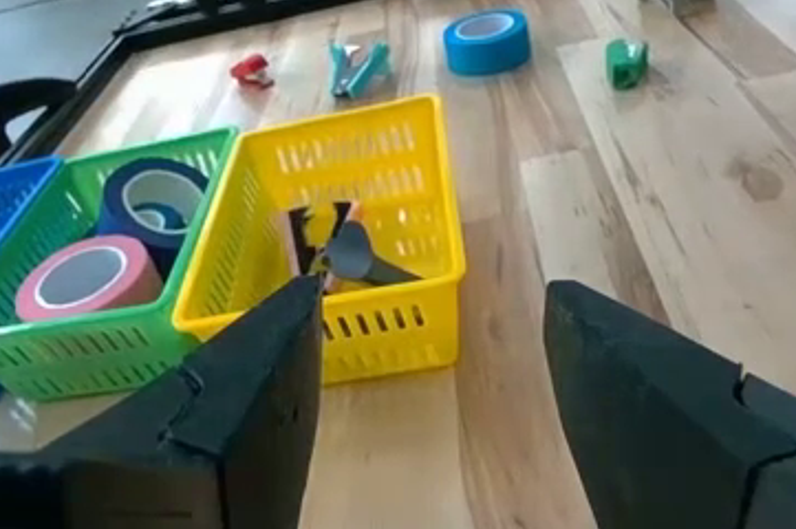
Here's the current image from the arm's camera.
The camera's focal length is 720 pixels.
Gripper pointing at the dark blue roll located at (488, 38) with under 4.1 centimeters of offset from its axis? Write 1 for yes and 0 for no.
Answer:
0
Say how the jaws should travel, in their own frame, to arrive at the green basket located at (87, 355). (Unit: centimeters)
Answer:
Measured from the fingertips in the gripper frame, the green basket located at (87, 355) lies 13.2 centimeters to the left, 11.0 centimeters down and 16.4 centimeters forward.
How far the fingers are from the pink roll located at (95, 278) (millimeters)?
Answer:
That's about 259 millimeters.
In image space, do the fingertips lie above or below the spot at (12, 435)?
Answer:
In the image, the fingertips are above the spot at (12, 435).
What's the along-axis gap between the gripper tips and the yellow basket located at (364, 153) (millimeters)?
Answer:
278 millimeters from the fingertips.
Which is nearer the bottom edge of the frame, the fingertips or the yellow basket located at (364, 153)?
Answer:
The fingertips are closer to the bottom edge than the yellow basket located at (364, 153).
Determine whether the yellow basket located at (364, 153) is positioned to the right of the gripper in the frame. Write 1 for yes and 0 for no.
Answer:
0
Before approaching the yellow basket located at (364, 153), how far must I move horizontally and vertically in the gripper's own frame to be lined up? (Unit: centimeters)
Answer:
Move 1.6 centimeters to the left and 5.4 centimeters down.
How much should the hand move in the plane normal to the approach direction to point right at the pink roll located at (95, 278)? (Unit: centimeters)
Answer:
To line the gripper up with the pink roll located at (95, 278) in its own frame, it should move 13.9 centimeters to the left and 9.1 centimeters down.
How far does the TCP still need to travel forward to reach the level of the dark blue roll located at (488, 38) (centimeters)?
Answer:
Estimated 41.9 centimeters.
